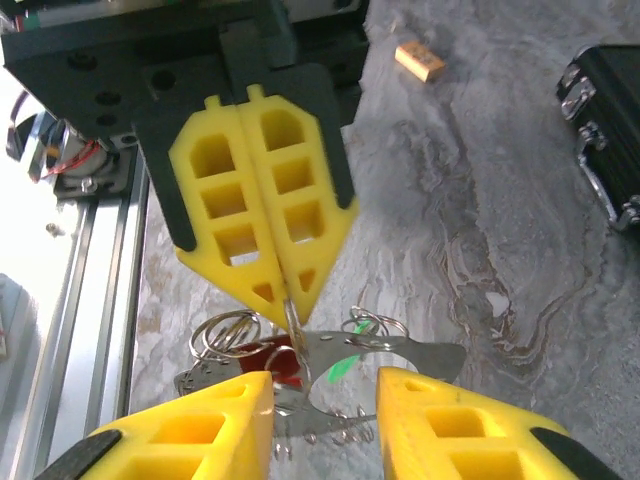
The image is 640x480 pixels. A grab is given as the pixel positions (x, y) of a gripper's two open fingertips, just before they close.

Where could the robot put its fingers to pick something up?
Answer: [[389, 52], [449, 77]]

